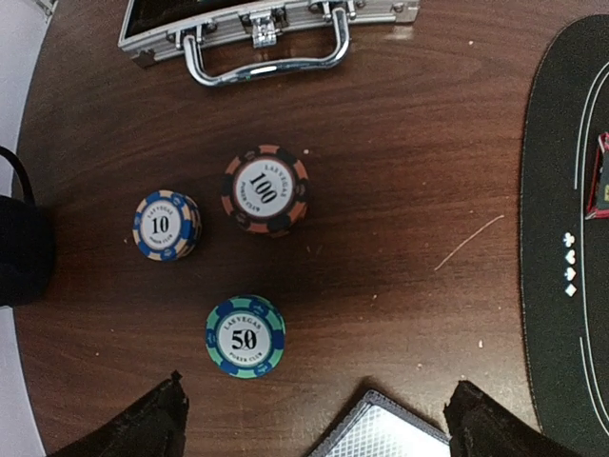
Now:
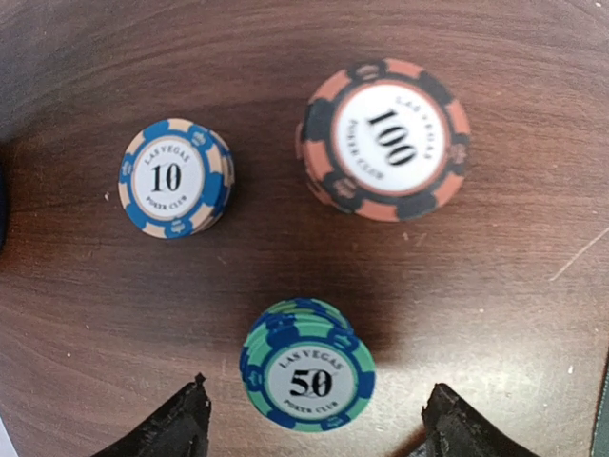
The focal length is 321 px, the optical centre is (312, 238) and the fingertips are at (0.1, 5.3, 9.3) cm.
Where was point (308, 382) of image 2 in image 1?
[242, 338]
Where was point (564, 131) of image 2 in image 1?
[432, 156]
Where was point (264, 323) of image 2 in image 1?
[218, 306]
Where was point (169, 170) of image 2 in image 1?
[162, 220]
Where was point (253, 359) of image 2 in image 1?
[209, 325]
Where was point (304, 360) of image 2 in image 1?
[237, 323]
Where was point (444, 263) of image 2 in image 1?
[339, 264]
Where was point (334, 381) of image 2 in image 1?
[257, 337]
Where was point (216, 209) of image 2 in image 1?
[189, 241]
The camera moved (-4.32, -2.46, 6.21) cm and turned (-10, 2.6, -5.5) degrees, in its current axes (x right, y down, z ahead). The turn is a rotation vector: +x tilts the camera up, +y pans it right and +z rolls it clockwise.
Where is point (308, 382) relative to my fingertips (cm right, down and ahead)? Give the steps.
Match in image 1: (242, 338)
Lens distortion: small
Without the rotation = (242, 338) rotated by (10, -2.6, 5.5) degrees = (223, 272)
Shift in y = 272 - 382 = -110 px
Pixels from centre = 272 - 238 = 34 px
Depth = (focal length * move down - pixels from centre * move ahead) / shift = (321 * (-2.46) - 34 * 6.21) / (-110) = (-789.66 - 211.14) / (-110) = -1000.8 / (-110) = 9.1 cm
Right of the camera ≈ -0.1 cm
Down from the camera ≈ 4.4 cm
From the fingertips = (right, down, depth) - fingertips = (-0.1, 4.4, 9.1) - (0.1, 5.3, 9.3) = (-0.2, -0.9, -0.2) cm
Would closing now pinch that exact spot? yes
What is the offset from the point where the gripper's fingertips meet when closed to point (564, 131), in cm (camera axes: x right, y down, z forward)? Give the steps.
Match in image 1: (432, 156)
Lens distortion: too large to triangulate
Depth by eye ≈ 10.6 cm
Right of the camera ≈ 11.1 cm
Down from the camera ≈ -4.7 cm
From the fingertips = (right, down, depth) - fingertips = (11.1, -4.7, 10.6) - (0.1, 5.3, 9.3) = (11.0, -10.0, 1.3) cm
Would closing now pinch that exact spot? no
